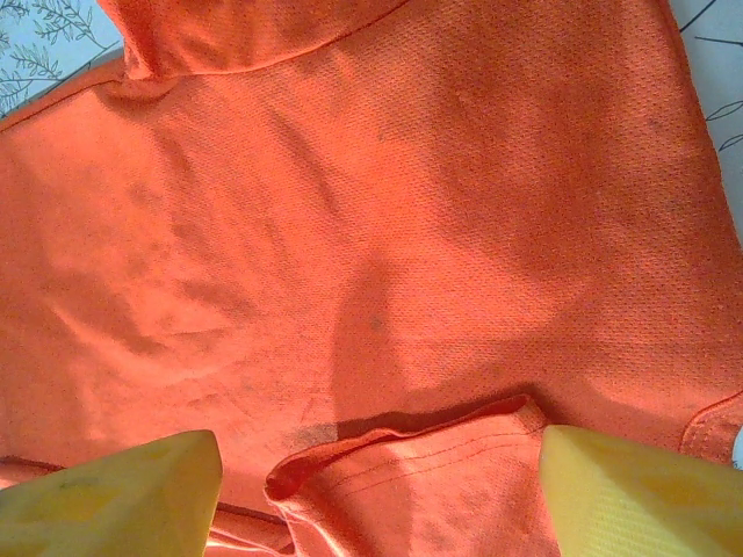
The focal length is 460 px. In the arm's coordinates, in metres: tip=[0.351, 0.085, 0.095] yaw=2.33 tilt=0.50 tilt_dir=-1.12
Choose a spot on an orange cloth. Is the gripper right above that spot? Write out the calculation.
Orange cloth: at (362, 238)
Where the gripper would land: (482, 315)
Error right in the picture: about -0.048 m
Error up in the picture: about 0.025 m
Picture right, in the arm's axes = (cos(yaw), sin(yaw)) = (cos(2.33), sin(2.33)) = (-0.688, 0.725)
Picture up, in the arm's axes = (-sin(yaw), cos(yaw)) = (-0.725, -0.688)
Move = error right * picture right + error up * picture up = -0.048 * (-0.688, 0.725) + 0.025 * (-0.725, -0.688) = (0.015, -0.052) m
Target = tip + move = (0.351, 0.085) + (0.015, -0.052) = (0.366, 0.033) m
Length of the move = sqrt(0.015^2 + (-0.052)^2) = 0.054 m
Lined up (within 0.02 m)? 0.054 >= 0.02, so no
